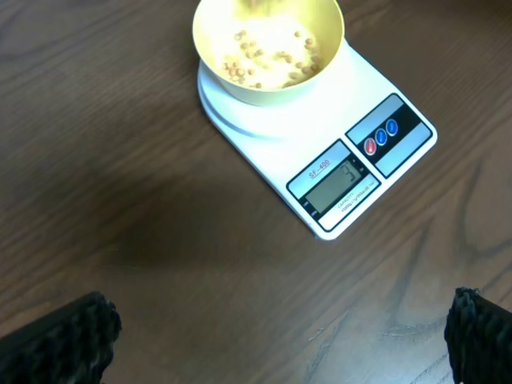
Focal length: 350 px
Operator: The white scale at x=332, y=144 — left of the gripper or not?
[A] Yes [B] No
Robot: [B] No
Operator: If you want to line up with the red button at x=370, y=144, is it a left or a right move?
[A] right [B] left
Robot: [A] right
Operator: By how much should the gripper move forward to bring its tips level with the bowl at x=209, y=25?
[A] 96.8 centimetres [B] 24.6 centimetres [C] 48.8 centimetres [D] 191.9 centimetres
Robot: [B] 24.6 centimetres
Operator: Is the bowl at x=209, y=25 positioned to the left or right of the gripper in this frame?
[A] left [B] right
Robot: [A] left
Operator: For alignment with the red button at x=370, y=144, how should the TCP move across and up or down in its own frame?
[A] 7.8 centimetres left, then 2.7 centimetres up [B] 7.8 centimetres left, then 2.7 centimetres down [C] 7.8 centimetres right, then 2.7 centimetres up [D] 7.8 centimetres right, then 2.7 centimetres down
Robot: [D] 7.8 centimetres right, then 2.7 centimetres down
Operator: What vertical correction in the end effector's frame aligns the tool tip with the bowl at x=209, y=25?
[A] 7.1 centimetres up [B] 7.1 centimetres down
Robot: [A] 7.1 centimetres up
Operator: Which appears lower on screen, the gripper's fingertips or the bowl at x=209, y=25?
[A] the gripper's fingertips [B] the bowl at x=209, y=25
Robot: [A] the gripper's fingertips
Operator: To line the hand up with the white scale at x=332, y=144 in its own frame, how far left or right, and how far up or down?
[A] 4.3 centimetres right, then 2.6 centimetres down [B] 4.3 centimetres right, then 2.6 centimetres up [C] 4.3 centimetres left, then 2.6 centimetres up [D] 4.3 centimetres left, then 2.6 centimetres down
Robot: [A] 4.3 centimetres right, then 2.6 centimetres down
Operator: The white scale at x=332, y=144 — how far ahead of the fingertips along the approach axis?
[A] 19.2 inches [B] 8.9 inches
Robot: [B] 8.9 inches
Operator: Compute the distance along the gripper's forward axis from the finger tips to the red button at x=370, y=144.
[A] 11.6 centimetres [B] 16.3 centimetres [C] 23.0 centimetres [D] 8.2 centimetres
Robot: [C] 23.0 centimetres
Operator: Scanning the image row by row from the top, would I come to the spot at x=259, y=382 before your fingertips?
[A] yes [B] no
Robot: [B] no
